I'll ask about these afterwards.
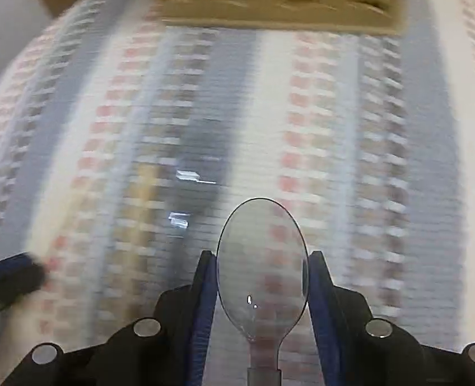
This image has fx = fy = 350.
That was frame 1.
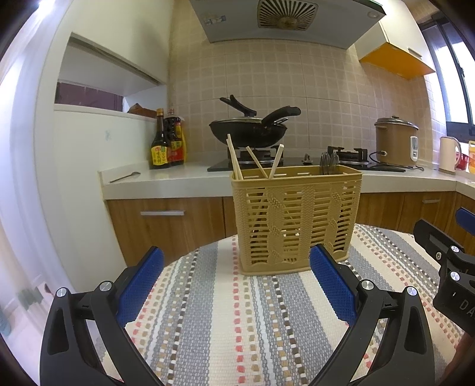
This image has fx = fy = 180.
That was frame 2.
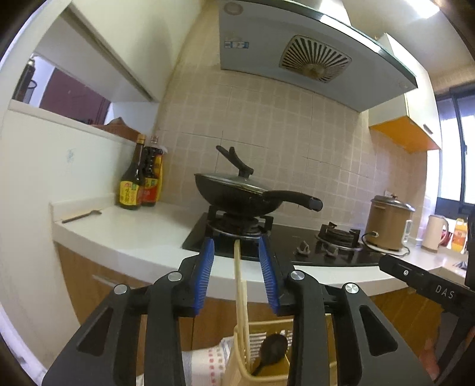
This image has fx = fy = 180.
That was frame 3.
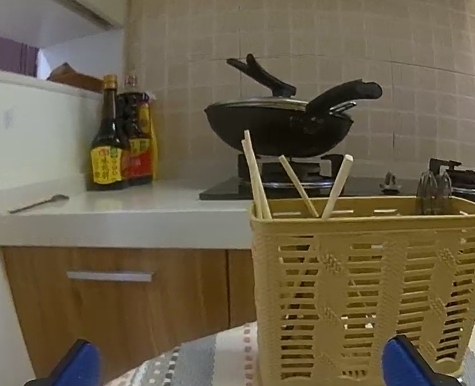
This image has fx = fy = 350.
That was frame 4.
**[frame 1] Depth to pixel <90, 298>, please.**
16.9 centimetres

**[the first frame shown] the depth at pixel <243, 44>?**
21.4 centimetres

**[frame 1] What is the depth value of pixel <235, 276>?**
12.1 centimetres

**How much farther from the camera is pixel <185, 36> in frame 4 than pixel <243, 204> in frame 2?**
78.1 centimetres

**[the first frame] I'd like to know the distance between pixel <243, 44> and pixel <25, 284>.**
20.0 centimetres

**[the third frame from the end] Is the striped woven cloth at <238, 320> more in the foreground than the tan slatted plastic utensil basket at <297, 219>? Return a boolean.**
true

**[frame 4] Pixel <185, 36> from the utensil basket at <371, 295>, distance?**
98.9 centimetres

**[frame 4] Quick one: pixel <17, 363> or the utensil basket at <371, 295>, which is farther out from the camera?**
pixel <17, 363>

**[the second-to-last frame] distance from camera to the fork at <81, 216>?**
36.7 centimetres

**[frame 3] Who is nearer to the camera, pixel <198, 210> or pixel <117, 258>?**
pixel <117, 258>

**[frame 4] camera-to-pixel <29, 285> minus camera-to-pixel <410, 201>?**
23.0 centimetres

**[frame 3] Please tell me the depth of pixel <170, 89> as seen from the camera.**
80.7 centimetres

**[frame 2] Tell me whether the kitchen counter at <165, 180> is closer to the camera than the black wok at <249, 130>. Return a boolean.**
true

